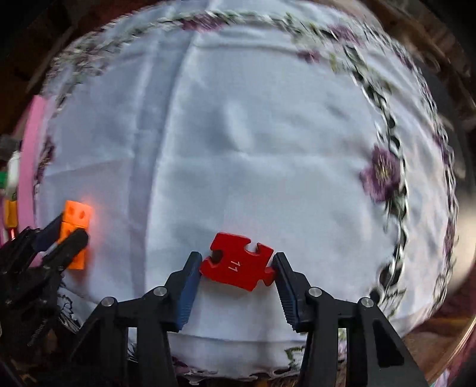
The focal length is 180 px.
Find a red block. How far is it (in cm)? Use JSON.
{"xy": [240, 268], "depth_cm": 10.6}
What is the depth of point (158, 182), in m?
0.130
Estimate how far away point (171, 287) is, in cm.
7.9
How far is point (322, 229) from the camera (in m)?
0.124
